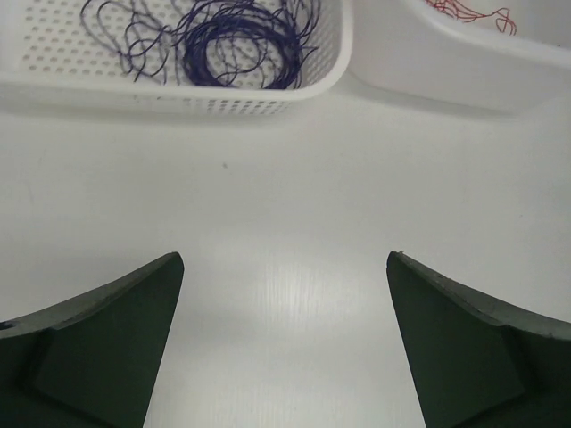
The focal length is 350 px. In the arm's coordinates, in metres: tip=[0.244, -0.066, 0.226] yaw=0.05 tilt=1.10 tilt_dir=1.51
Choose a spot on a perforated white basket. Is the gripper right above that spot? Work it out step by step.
Perforated white basket: pixel (52, 64)
Going straight down, the gripper lands at: (240, 277)
Gap right in the image: about -0.194 m
Gap up in the image: about 0.207 m
Image right, in the arm's axes = (cos(yaw), sin(yaw)) = (cos(0.05), sin(0.05)) = (0.999, 0.050)
Image up, in the arm's axes = (-sin(yaw), cos(yaw)) = (-0.050, 0.999)
Move = gap right * image right + gap up * image up = -0.194 * (0.999, 0.050) + 0.207 * (-0.050, 0.999) = (-0.204, 0.197) m
Target = tip + move = (0.244, -0.066) + (-0.204, 0.197) = (0.040, 0.131) m
Distance to move = sqrt((-0.204)^2 + 0.197^2) = 0.284 m
Lined up (within 0.02 m)? 0.284 >= 0.02, so no
